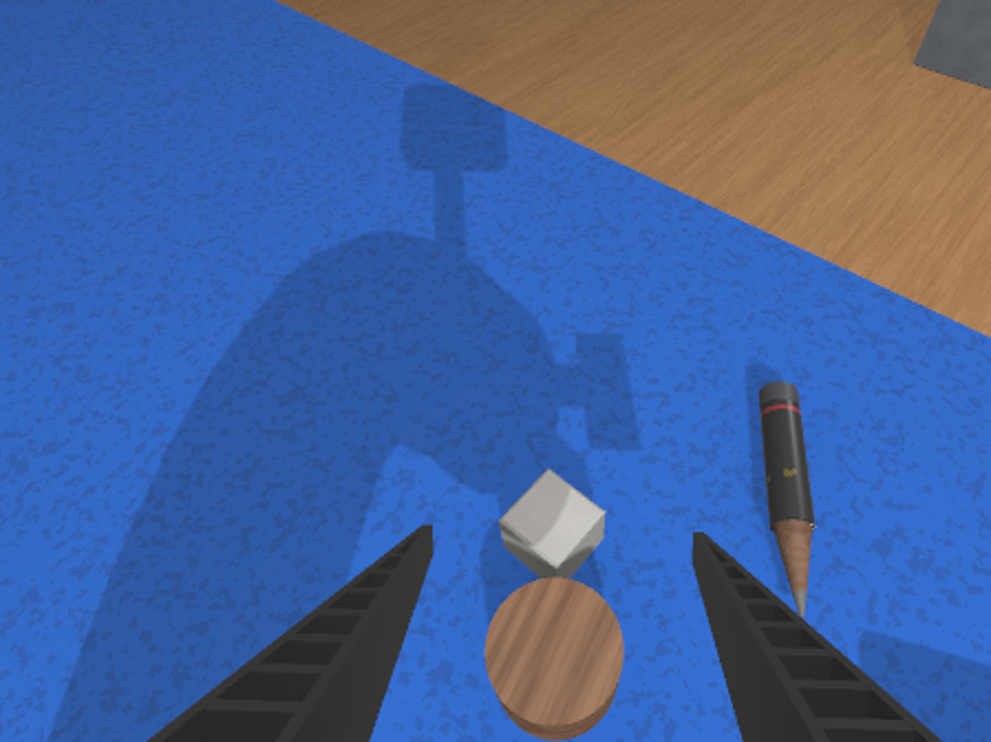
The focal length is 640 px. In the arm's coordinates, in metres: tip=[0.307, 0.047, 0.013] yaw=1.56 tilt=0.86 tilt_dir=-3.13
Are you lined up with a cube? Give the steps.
Cube: at (552, 528)
Where the gripper would land if lowered vertically: (565, 605)
Error right in the picture ≈ -0.004 m
Error up in the picture ≈ 0.017 m
Picture right, in the arm's axes = (cos(yaw), sin(yaw)) = (cos(1.56), sin(1.56)) = (0.011, 1.000)
Picture up, in the arm's axes = (-sin(yaw), cos(yaw)) = (-1.000, 0.011)
Move = error right × picture right + error up × picture up = -0.004 × (0.011, 1.000) + 0.017 × (-1.000, 0.011) = (-0.017, -0.004) m
Target = tip + move = (0.307, 0.047) + (-0.017, -0.004) = (0.290, 0.043) m
Length of the move = √((-0.017)² + (-0.004)²) = 0.017 m
Lined up (within 0.02 m)? 0.017 < 0.02, so yes
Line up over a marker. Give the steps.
Marker: at (789, 482)
Where the gripper would land if lowered vertically: (565, 605)
Error right in the picture ≈ 0.082 m
Error up in the picture ≈ 0.041 m
Picture right, in the arm's axes = (cos(yaw), sin(yaw)) = (cos(1.56), sin(1.56)) = (0.011, 1.000)
Picture up, in the arm's axes = (-sin(yaw), cos(yaw)) = (-1.000, 0.011)
Move = error right × picture right + error up × picture up = 0.082 × (0.011, 1.000) + 0.041 × (-1.000, 0.011) = (-0.040, 0.082) m
Target = tip + move = (0.307, 0.047) + (-0.040, 0.082) = (0.267, 0.129) m
Length of the move = √((-0.040)² + 0.082²) = 0.091 m
Lined up already (within 0.02 m)? 0.091 ≥ 0.02, so no
